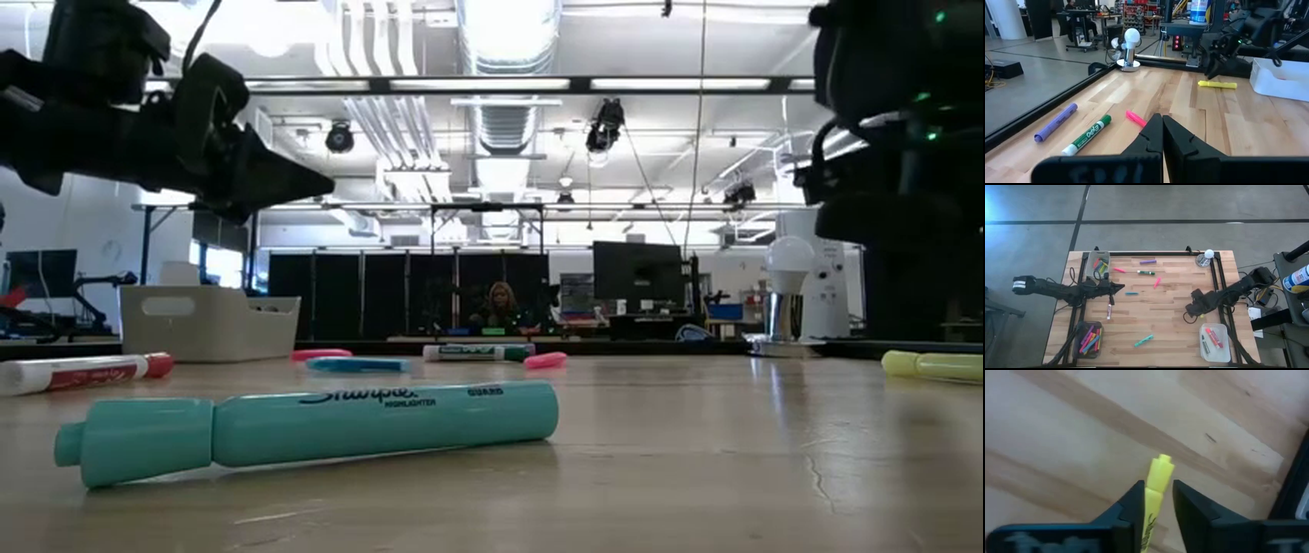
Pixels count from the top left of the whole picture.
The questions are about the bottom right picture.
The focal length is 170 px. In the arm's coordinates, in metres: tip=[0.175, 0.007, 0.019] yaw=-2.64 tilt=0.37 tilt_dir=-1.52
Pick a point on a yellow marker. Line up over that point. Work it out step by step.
Yellow marker: at (1156, 480)
Going straight down, the gripper lands at: (1153, 481)
Gap right in the picture: about 0.003 m
Gap up in the picture: about 0.002 m
Picture right, in the arm's axes = (cos(yaw), sin(yaw)) = (cos(-2.64), sin(-2.64)) = (-0.877, -0.481)
Picture up, in the arm's axes = (-sin(yaw), cos(yaw)) = (0.481, -0.877)
Move = gap right * picture right + gap up * picture up = 0.003 * (-0.877, -0.481) + 0.002 * (0.481, -0.877) = (-0.002, -0.003) m
Target = tip + move = (0.175, 0.007) + (-0.002, -0.003) = (0.173, 0.004) m
Distance to move = sqrt((-0.002)^2 + (-0.003)^2) = 0.004 m
Lined up before moving (within 0.02 m)? 0.004 < 0.02, so yes
